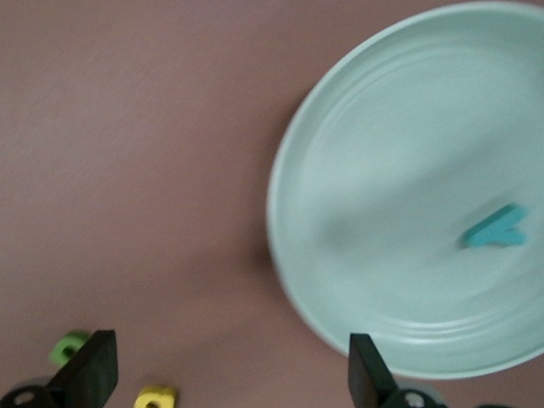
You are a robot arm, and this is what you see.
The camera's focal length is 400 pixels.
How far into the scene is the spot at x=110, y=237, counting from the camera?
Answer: 24 cm
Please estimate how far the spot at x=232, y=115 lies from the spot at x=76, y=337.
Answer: 17 cm
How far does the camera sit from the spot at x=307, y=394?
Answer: 26 cm
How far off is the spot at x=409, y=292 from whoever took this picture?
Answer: 24 cm
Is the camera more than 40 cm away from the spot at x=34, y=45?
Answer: No
